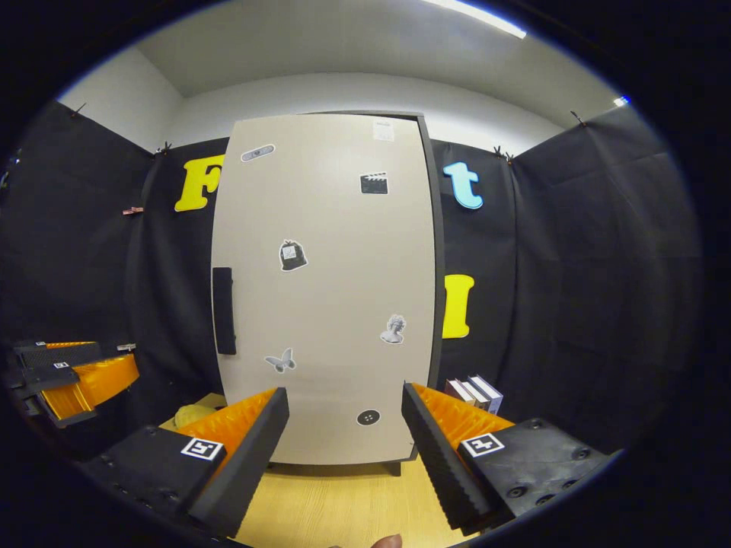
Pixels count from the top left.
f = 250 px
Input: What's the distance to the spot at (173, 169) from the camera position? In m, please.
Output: The spot at (173, 169) sits about 0.727 m away.
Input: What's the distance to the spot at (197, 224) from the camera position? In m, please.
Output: The spot at (197, 224) sits about 0.788 m away.
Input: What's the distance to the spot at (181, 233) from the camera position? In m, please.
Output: The spot at (181, 233) sits about 0.762 m away.
